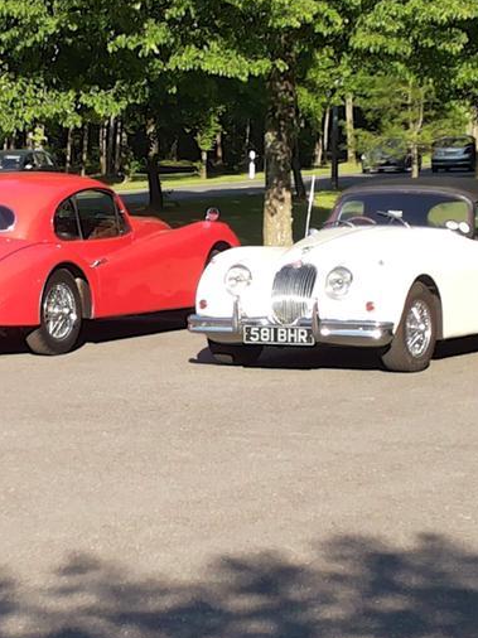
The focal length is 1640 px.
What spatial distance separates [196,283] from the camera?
1733 cm

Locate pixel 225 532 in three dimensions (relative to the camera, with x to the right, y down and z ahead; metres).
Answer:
(-0.06, 0.96, 7.35)

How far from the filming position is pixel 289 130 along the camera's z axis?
25304 millimetres

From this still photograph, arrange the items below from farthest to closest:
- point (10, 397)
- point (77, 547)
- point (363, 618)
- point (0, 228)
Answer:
point (0, 228) > point (10, 397) > point (77, 547) > point (363, 618)

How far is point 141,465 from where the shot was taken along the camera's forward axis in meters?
9.05

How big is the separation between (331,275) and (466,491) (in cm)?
525

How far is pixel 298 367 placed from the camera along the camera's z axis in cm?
1393

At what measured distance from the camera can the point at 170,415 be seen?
1102 cm

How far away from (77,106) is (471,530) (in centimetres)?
2091

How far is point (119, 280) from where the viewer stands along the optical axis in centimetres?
1614

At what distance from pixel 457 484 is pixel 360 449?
1182 mm

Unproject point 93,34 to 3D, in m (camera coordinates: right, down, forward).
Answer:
(-2.32, -4.55, 26.33)

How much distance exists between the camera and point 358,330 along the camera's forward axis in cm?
1307

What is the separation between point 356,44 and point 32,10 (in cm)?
543

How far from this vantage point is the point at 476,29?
2453 cm

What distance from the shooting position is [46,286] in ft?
49.9

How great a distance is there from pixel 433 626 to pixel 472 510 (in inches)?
80.1

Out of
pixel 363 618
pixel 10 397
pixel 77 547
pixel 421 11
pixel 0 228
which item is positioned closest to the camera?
pixel 363 618

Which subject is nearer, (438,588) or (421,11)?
(438,588)

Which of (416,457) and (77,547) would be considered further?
(416,457)

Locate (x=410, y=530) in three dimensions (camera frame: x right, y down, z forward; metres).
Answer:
(0.77, 0.95, 7.39)

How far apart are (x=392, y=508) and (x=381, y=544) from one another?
2.46 ft

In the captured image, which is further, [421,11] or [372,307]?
[421,11]
